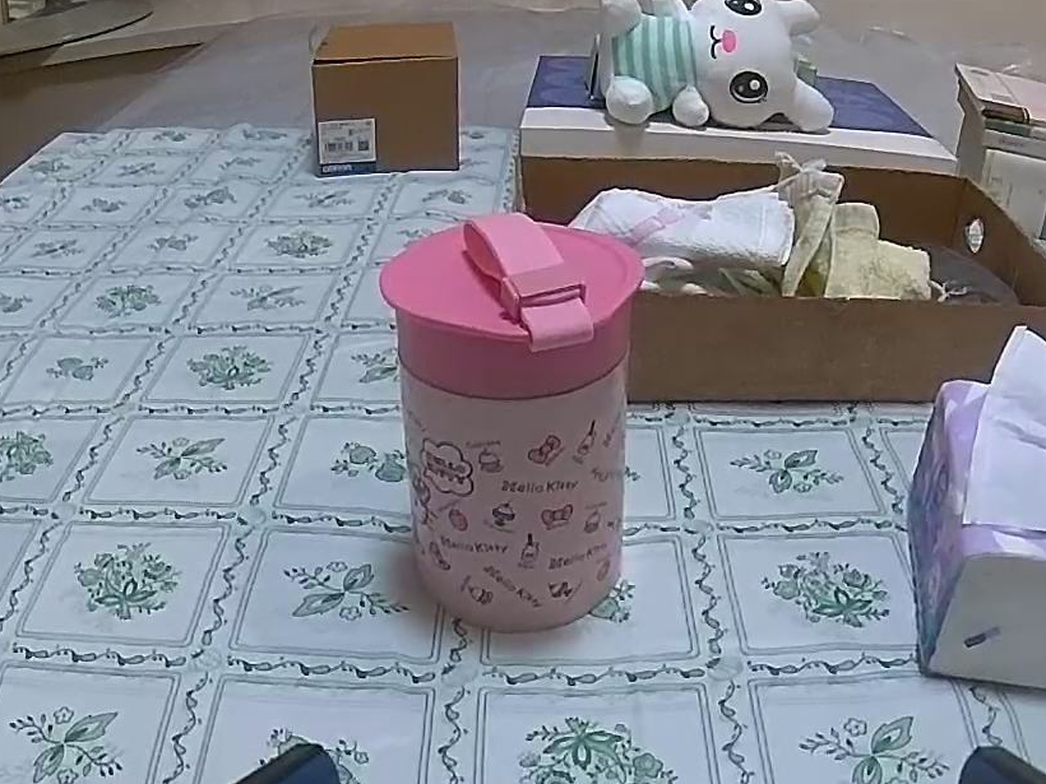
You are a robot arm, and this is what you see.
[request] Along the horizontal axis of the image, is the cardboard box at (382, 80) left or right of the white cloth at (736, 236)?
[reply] left
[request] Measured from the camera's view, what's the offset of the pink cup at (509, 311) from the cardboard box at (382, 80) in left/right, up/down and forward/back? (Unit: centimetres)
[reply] right 17.4 cm, down 29.3 cm and back 40.1 cm
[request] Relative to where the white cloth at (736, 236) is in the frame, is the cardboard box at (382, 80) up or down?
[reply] up
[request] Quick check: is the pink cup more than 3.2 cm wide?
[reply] yes
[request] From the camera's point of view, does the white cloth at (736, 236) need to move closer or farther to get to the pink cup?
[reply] closer
